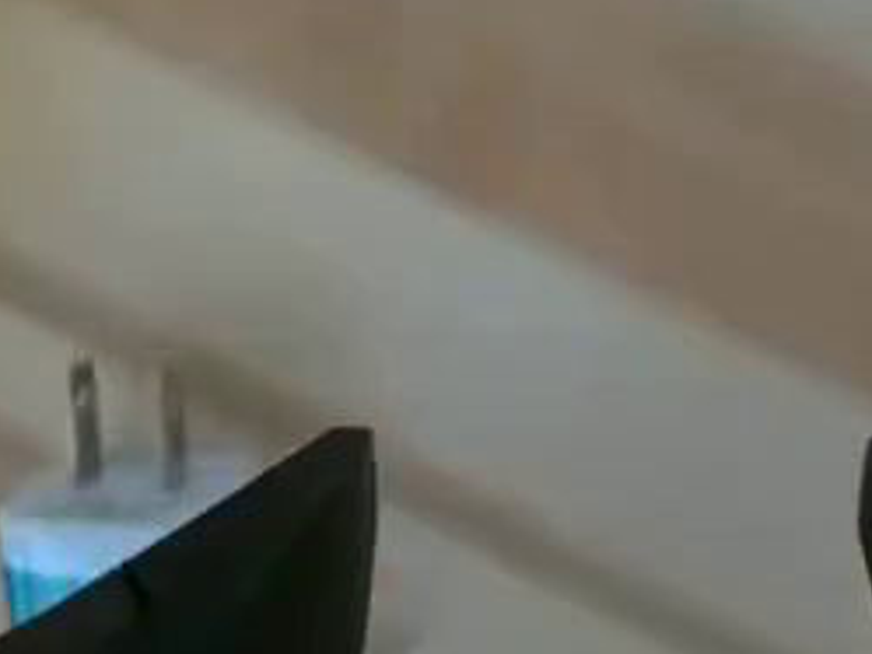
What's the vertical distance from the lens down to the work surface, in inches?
5.8 inches
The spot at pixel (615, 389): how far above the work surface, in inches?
0.0 inches
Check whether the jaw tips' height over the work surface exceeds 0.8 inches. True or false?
True
